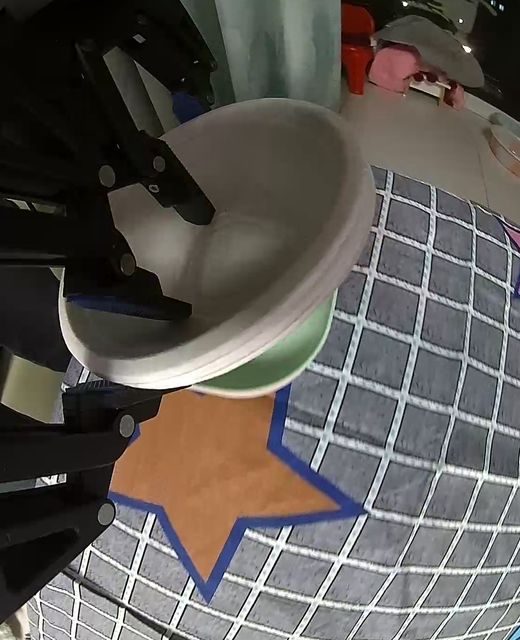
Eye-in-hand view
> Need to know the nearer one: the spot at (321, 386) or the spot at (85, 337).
The spot at (85, 337).
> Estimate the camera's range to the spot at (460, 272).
29.0 centimetres.
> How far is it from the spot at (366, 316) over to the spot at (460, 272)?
14.9 centimetres.
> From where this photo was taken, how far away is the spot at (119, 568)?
19.9 centimetres.
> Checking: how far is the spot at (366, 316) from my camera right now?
28.2 centimetres.
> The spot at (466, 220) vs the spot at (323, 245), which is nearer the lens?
The spot at (323, 245).
